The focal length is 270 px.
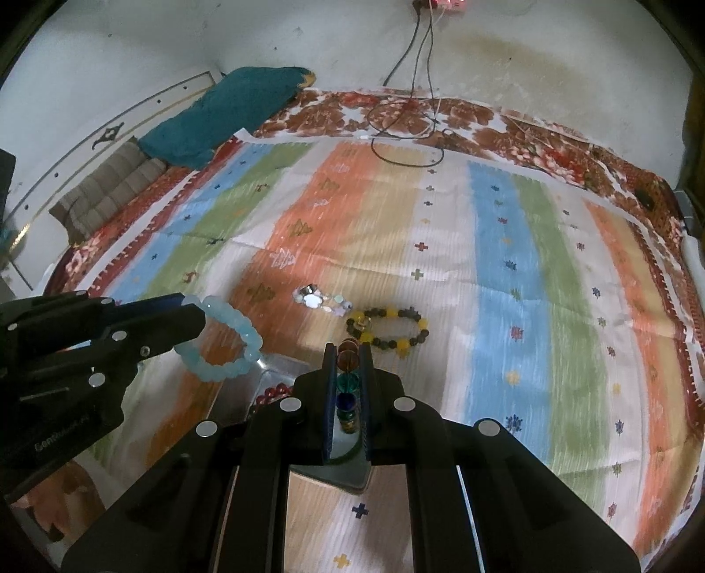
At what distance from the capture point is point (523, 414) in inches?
9.00

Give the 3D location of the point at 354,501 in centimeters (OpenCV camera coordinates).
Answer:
(0.3, 19.6, 19.3)

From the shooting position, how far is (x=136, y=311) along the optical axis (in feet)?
0.315

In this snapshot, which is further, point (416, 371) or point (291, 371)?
point (416, 371)

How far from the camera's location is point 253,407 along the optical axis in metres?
0.247

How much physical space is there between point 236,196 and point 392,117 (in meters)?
0.518

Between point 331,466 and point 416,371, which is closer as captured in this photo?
point 331,466

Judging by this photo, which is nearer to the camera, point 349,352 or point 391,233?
point 349,352

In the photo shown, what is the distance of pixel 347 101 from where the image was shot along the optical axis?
0.770 metres

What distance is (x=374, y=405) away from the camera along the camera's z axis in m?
0.079

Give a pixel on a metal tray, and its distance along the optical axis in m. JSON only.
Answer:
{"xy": [282, 366], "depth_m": 0.241}

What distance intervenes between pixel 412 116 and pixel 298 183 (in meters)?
0.470

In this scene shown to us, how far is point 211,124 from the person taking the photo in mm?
635

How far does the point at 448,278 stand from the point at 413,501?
325 millimetres

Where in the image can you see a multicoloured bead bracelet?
(347, 384)

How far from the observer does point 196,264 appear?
383 millimetres

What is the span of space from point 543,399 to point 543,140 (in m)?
0.791

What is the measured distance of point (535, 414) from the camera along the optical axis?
22.6 centimetres

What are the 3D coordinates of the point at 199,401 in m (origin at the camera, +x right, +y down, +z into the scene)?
(-0.167, 0.124, 0.245)
